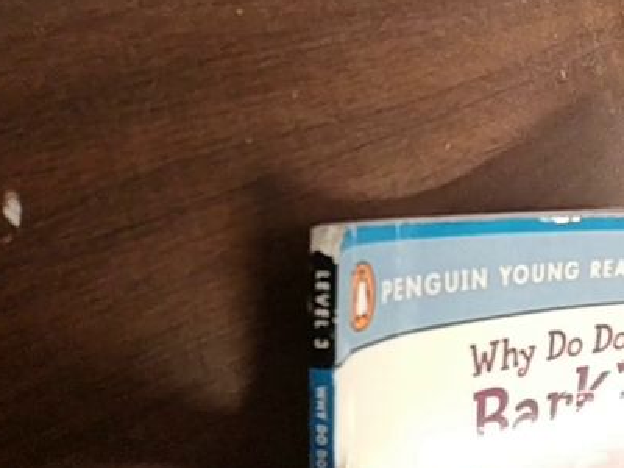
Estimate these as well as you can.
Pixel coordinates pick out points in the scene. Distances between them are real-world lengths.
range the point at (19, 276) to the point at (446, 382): 3.4 inches
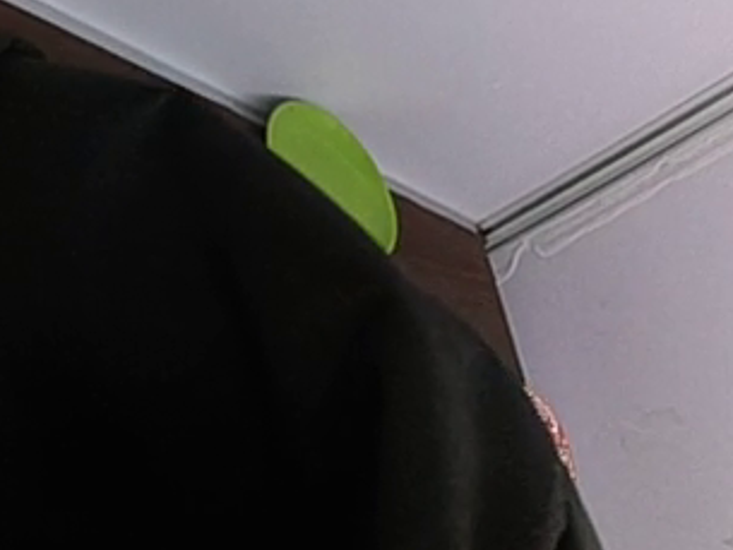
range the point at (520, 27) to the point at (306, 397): 23.1 inches
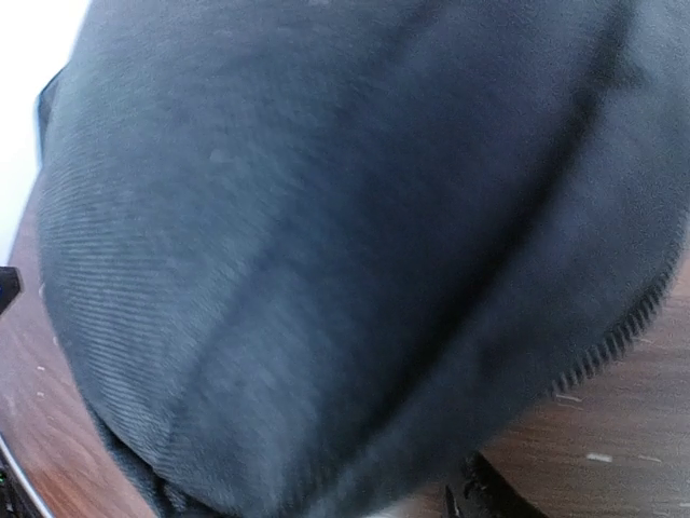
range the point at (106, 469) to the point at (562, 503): 10.0 inches
